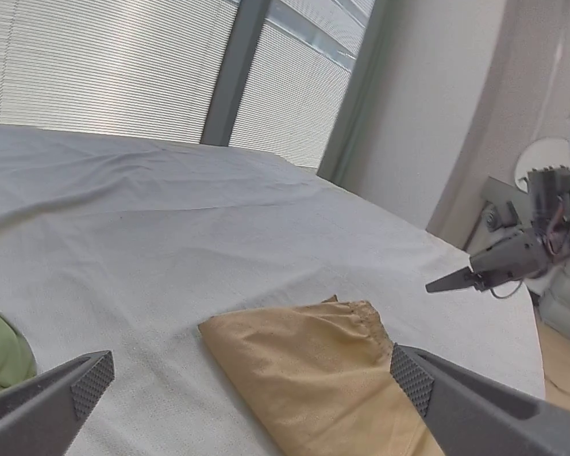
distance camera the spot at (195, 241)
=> Looks like 19.9 in.
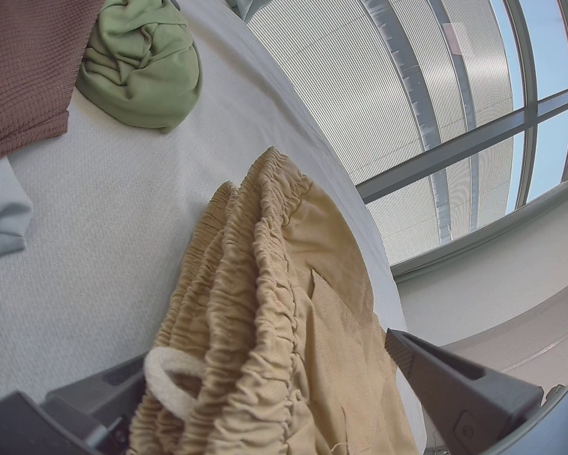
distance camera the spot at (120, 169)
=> Looks like 3.3 in.
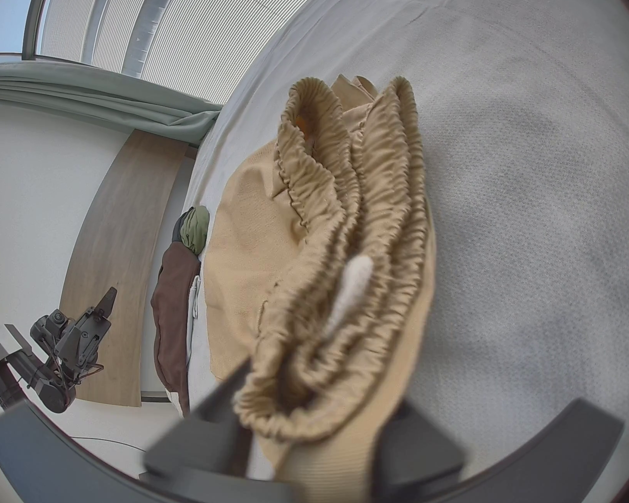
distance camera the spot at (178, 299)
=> Looks like 14.6 in.
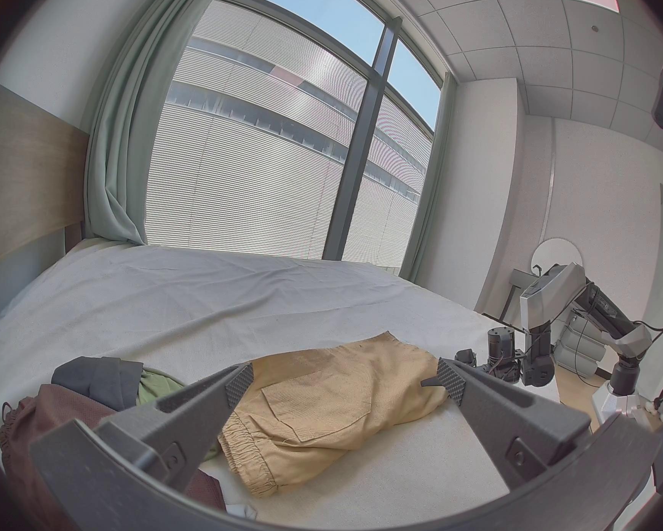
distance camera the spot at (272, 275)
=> Looks like 33.5 in.
